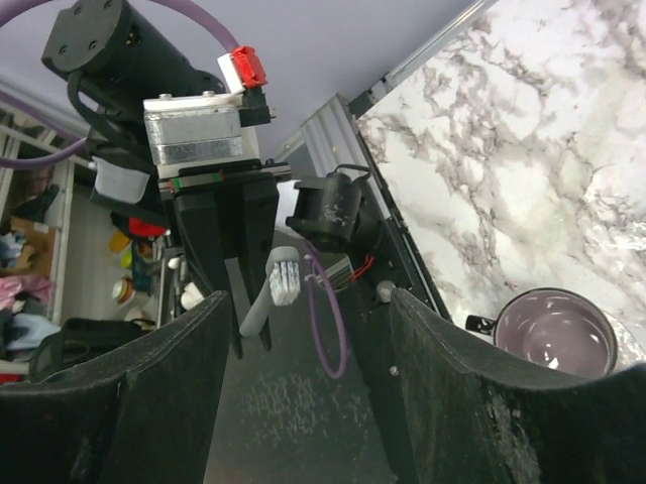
Input: Taking 37 cm as the threshold, is the point at (x=224, y=125) beyond it from the camera?
Output: no
Input: Estimate how far the point at (x=84, y=294) lies from the point at (x=129, y=409) in the physical scene.
Output: 252.9 cm
Input: How much distance separates the camera from the point at (x=114, y=131)?
Output: 28.8 cm
Input: Do you think the point at (x=392, y=237) or the point at (x=129, y=409) is closer to the camera?
Output: the point at (x=129, y=409)
Input: Looking at this photo, would you say the point at (x=361, y=387) is nearer to the camera than the point at (x=84, y=294)?
Output: yes
